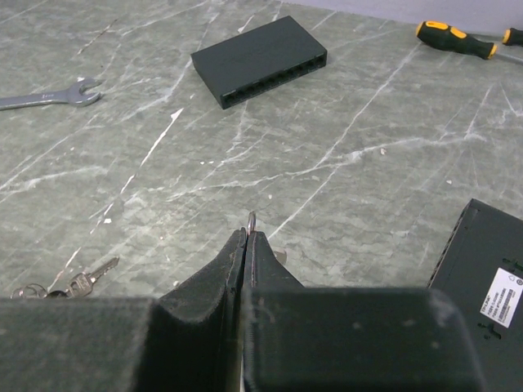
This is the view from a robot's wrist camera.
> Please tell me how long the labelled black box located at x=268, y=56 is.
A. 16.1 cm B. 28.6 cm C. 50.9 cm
A
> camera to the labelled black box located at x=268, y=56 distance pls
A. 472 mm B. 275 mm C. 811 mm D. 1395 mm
A
